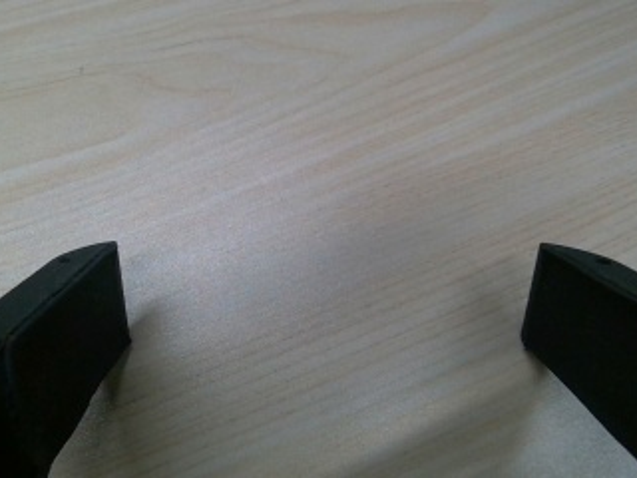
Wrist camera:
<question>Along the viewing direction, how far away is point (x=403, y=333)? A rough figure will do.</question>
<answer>4 in, roughly.</answer>
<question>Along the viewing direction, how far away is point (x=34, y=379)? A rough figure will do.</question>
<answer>2 in, roughly.</answer>
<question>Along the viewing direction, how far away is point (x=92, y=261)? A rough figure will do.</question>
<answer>3 in, roughly.</answer>
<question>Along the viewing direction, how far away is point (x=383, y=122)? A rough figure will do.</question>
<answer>5 in, roughly.</answer>
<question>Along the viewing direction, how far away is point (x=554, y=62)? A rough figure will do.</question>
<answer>6 in, roughly.</answer>
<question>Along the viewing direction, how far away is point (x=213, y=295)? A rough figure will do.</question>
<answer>4 in, roughly.</answer>
